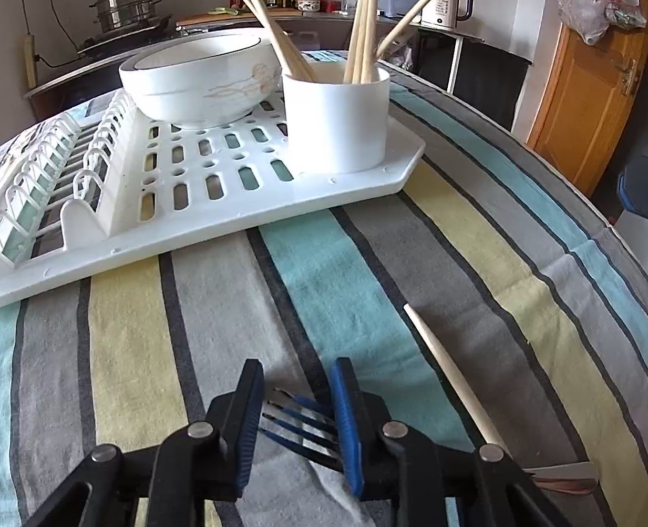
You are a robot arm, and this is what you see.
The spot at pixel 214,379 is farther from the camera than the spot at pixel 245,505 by 0.03m.
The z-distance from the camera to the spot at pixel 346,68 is 0.19m.
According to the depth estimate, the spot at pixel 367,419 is 0.08m from the camera.
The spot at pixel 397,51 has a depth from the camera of 1.31m.
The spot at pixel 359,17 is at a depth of 0.18m.
